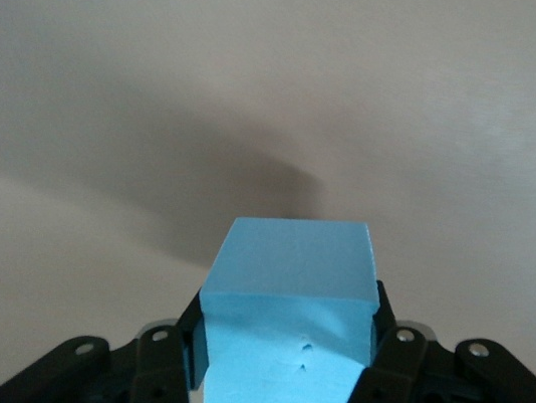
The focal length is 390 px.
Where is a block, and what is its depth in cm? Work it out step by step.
Location: (290, 296)
Endpoints: (203, 310), (375, 310)
Size in pixels = 375 - 203 = 172 px
Real size: about 5.8 cm
Depth = focal length * real size / size in pixels = 390 * 5.8 / 172 = 13.2 cm
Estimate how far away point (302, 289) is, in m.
0.127
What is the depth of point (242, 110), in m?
0.201
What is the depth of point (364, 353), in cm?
13.0
